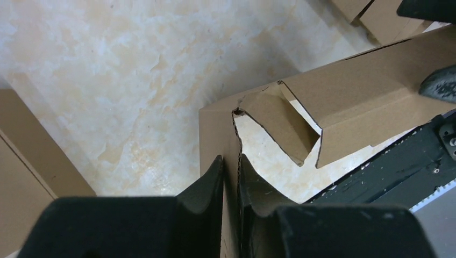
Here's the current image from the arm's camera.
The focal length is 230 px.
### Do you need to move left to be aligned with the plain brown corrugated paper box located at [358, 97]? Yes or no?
no

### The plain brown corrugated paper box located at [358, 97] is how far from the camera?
11.0 cm

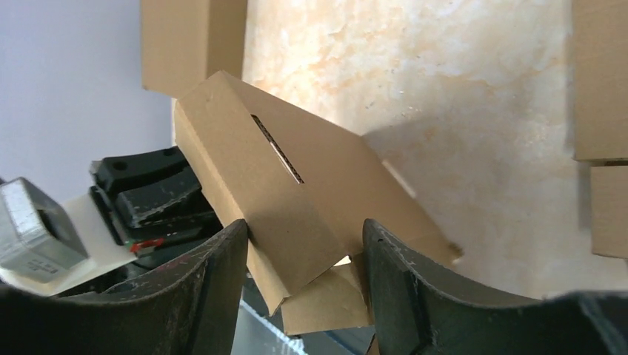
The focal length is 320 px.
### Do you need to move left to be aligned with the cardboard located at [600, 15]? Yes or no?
no

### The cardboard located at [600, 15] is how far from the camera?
18.5 cm

